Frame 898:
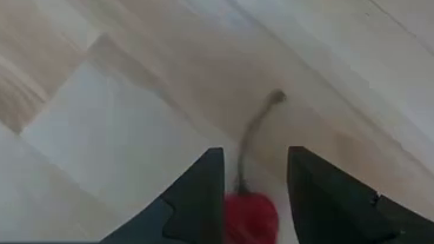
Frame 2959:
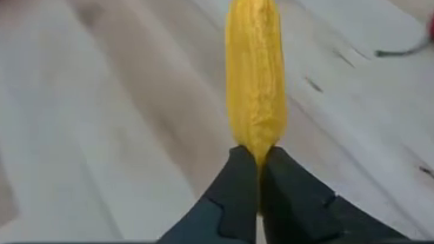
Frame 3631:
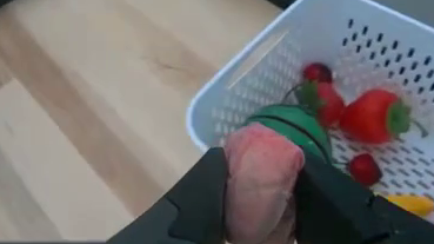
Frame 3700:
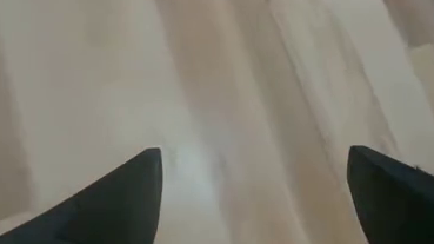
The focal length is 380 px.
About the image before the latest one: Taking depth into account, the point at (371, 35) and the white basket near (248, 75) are 98mm apart.
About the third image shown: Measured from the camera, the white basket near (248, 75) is 243mm away.
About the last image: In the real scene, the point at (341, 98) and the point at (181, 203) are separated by 126mm, point to point.
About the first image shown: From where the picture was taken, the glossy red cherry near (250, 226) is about 119mm away.
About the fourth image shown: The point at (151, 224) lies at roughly 94mm from the camera.
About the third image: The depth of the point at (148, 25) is 369mm.
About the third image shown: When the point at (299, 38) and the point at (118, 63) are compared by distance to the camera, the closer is the point at (299, 38).
